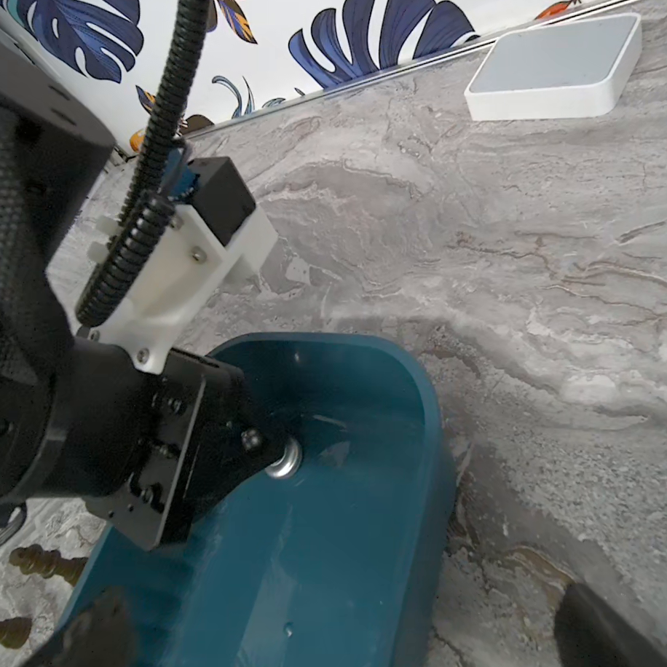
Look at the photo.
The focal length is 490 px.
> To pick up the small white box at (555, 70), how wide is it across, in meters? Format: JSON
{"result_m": 0.107}
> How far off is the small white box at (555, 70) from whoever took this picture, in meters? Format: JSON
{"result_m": 0.341}
